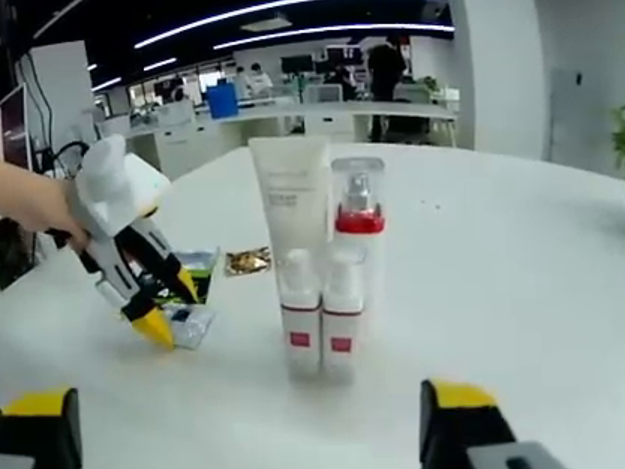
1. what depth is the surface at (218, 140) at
Around 262.9 centimeters.
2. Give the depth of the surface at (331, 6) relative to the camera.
The depth is 439.2 centimeters.
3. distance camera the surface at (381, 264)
The depth is 24.9 centimeters.
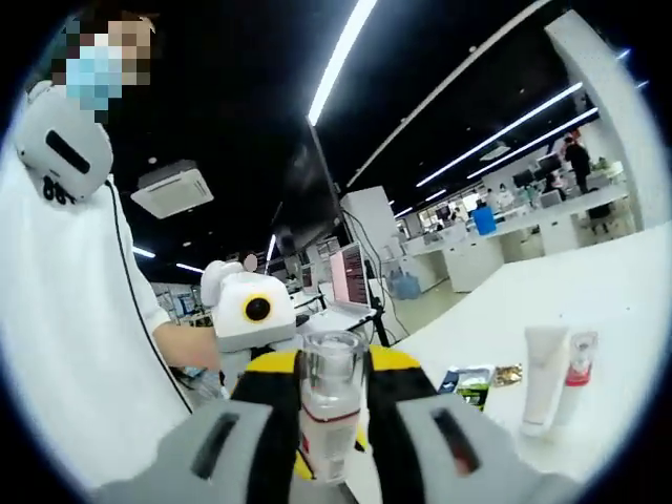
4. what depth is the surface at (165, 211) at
Around 245.8 centimeters.
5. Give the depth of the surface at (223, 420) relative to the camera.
The depth is 4.5 centimeters.
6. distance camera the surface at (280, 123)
The depth is 215.0 centimeters.
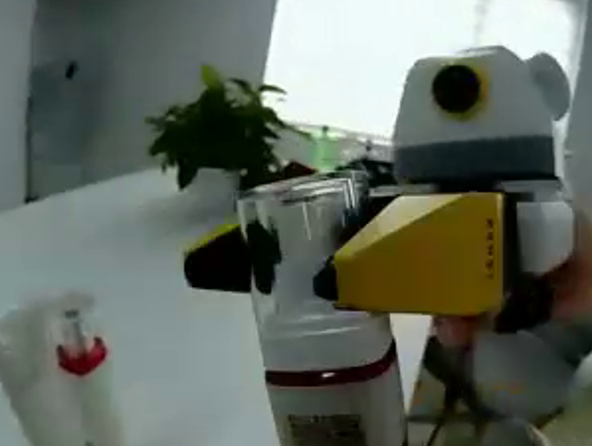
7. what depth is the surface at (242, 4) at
Around 230.4 centimeters.
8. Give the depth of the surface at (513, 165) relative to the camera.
The depth is 15.7 centimeters.
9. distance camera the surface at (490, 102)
The depth is 16.1 centimeters.
